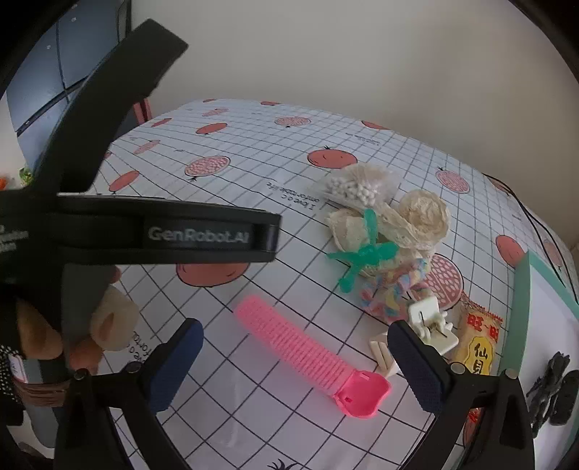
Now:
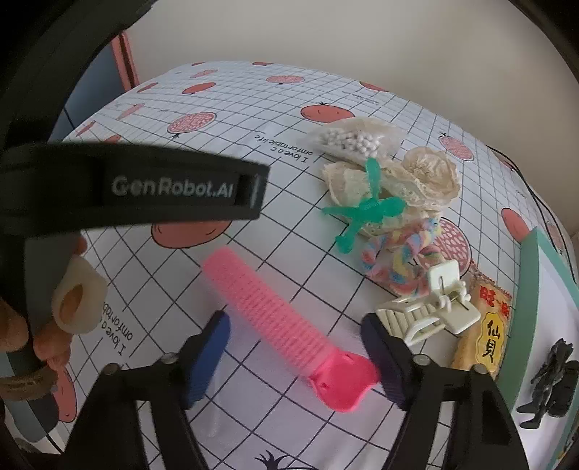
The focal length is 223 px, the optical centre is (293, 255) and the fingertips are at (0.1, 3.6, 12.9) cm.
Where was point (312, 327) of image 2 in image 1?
[331, 353]
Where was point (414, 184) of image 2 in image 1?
[407, 229]
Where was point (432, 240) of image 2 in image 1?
[422, 277]
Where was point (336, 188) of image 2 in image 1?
[339, 235]
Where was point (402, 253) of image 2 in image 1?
[394, 291]
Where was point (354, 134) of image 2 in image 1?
[354, 183]
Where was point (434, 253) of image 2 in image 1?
[424, 288]
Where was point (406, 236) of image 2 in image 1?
[398, 276]
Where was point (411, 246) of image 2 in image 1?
[401, 285]
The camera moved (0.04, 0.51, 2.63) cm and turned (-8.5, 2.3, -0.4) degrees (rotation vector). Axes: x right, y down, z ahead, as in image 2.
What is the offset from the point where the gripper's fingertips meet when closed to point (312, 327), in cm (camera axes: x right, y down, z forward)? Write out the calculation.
In image 1: (331, 353)
Lens distortion: too large to triangulate
Depth by eye ≈ 10.1 cm
Right of the camera = (x - centre x) * depth / focal length = (312 - 293) * 10.1 / 223 = 0.9 cm
Down from the camera = (y - centre y) * depth / focal length = (327 - 255) * 10.1 / 223 = 3.3 cm
Offset = (right, down, depth) - fingertips = (0.9, 3.3, 10.1) - (0.1, 3.6, 12.9) = (0.8, -0.3, -2.8) cm
If I closed now, would that point be between the fingertips? maybe
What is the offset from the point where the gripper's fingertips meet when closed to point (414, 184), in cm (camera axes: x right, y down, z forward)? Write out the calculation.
In image 1: (407, 229)
Lens distortion: too large to triangulate
Depth by eye ≈ 13.0 cm
Right of the camera ≈ 8.3 cm
Down from the camera ≈ -4.8 cm
Offset = (right, down, depth) - fingertips = (8.3, -4.8, 13.0) - (0.1, 3.6, 12.9) = (8.2, -8.4, 0.1) cm
If I closed now, would that point be between the fingertips? no
